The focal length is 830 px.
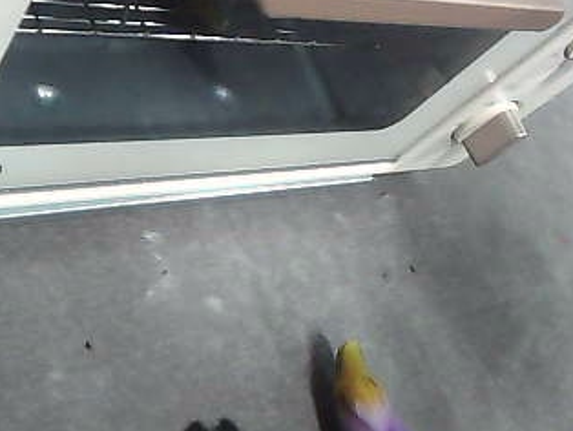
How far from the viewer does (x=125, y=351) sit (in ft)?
1.171

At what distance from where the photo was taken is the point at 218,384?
1.233 feet

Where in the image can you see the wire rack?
(108, 11)

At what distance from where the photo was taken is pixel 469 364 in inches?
18.85

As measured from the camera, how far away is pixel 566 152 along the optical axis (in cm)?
65.8

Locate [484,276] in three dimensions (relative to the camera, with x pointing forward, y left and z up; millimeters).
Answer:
(527, -122, -38)

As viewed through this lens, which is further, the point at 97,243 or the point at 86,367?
the point at 97,243

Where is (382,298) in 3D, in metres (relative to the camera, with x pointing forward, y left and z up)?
(0.466, -0.053, -0.046)

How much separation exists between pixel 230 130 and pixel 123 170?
5.2 cm

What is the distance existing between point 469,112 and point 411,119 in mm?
36

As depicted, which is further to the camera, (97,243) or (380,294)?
(380,294)

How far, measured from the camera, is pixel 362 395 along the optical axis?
0.403 meters

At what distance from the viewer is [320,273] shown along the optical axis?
449mm

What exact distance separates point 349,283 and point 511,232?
16.1cm

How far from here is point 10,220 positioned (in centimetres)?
35.4

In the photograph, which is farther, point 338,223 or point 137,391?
point 338,223

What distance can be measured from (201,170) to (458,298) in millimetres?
199

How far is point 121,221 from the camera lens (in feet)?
1.281
